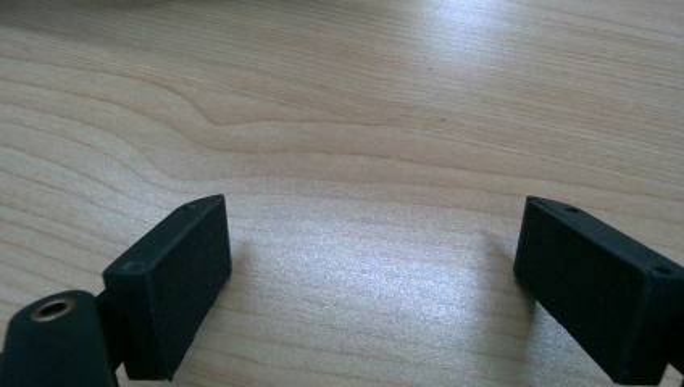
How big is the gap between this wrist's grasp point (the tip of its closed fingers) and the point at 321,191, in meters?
0.02

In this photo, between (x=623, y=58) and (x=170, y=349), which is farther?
(x=623, y=58)

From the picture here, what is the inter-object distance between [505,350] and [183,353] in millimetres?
78

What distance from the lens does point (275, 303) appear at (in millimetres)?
97

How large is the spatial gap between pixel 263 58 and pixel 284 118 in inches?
1.31

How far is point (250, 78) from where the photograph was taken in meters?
0.14

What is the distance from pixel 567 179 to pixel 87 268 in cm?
15.2

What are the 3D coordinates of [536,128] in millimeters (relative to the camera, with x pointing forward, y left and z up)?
(126, -71, 23)

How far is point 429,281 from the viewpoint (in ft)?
0.33

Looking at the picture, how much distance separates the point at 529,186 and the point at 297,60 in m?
0.10

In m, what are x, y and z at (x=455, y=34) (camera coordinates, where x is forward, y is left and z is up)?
(0.150, -0.049, 0.068)

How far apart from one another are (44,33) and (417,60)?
6.33 inches

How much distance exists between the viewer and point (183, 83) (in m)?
0.14

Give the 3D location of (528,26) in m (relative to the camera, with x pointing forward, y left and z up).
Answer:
(0.152, -0.082, 0.073)

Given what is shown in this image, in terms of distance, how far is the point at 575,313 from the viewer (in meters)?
0.07

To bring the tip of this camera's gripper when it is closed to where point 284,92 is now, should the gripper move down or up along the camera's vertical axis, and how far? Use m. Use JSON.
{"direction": "up", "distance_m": 0.045}

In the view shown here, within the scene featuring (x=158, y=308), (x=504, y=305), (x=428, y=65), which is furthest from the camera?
(x=428, y=65)

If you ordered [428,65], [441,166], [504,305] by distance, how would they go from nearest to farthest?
[504,305] → [441,166] → [428,65]

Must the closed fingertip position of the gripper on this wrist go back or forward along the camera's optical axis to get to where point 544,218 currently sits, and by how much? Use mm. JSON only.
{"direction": "back", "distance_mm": 35}

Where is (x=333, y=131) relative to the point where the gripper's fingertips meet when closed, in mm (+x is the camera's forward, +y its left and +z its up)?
(13, 12, 28)

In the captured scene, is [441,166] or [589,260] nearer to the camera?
[589,260]

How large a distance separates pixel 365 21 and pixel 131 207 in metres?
0.12

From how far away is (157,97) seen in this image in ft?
0.44

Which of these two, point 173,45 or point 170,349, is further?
point 173,45

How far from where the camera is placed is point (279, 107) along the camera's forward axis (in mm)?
131

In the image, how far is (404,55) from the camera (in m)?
0.14

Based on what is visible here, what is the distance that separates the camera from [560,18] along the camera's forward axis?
0.15 m
